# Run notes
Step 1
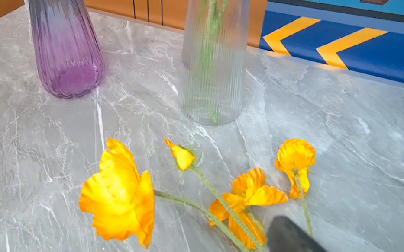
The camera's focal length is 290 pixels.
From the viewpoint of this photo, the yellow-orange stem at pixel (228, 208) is 30.4 centimeters away.
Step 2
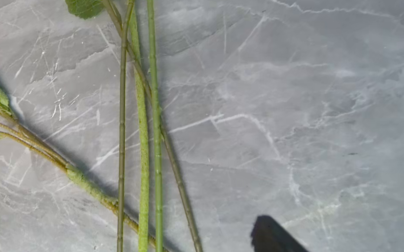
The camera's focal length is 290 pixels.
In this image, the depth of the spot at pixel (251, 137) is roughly 21.9 centimeters.
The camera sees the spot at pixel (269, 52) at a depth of 21.8 centimeters.
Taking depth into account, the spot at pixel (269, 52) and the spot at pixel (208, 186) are 9.7 centimeters apart.
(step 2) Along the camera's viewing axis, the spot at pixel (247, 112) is 21.8 centimeters out.
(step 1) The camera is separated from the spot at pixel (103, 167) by 18.7 centimeters.
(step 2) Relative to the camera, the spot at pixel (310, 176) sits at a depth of 21.8 centimeters.
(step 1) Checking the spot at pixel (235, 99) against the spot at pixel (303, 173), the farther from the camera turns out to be the spot at pixel (235, 99).
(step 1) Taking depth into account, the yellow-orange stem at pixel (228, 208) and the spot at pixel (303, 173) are 9.1 centimeters apart.
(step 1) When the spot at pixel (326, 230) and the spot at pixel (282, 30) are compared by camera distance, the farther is the spot at pixel (282, 30).
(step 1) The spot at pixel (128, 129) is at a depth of 39.0 centimeters.
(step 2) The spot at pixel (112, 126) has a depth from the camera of 22.2 centimeters.
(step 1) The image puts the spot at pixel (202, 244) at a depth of 30.8 centimeters.
